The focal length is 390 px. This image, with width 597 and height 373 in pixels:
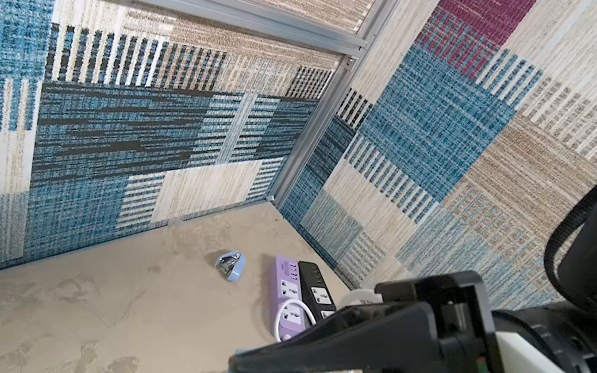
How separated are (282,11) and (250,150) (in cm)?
27.0

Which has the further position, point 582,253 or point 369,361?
point 582,253

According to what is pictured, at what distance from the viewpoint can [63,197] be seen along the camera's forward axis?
1.622 feet

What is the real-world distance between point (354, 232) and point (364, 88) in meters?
0.288

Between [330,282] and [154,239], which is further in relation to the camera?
[330,282]

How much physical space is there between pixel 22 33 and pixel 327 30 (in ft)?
1.449

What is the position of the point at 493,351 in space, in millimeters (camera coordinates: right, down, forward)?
(74, 60, 150)

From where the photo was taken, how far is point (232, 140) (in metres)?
0.697

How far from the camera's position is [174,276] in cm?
60.2

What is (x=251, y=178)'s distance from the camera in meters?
0.829

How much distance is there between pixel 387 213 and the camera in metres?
0.817

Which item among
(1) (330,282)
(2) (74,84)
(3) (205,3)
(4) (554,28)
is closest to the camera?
(2) (74,84)

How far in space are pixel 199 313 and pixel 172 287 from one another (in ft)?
0.193

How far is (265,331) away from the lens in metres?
0.615

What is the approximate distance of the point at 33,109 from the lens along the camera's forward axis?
0.396 m

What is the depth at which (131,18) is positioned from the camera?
0.424m

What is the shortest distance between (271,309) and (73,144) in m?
0.386

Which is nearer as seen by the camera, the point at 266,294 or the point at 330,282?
the point at 266,294

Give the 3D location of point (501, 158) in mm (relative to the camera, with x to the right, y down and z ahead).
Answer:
(341, -43, 687)

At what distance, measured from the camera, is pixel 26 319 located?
0.438 meters

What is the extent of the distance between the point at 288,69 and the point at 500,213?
43.9cm

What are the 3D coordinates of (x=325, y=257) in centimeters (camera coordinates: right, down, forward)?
(5.9, 16.2, 91.6)

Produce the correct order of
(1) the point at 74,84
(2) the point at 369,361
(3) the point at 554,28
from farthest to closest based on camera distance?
(3) the point at 554,28
(1) the point at 74,84
(2) the point at 369,361
